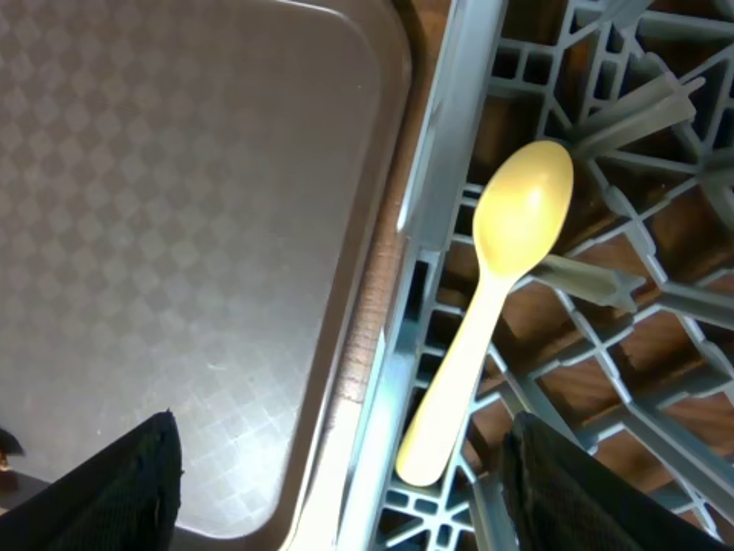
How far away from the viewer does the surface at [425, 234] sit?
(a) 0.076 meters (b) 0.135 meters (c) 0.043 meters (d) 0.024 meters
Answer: b
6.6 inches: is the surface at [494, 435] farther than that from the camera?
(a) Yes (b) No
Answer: a
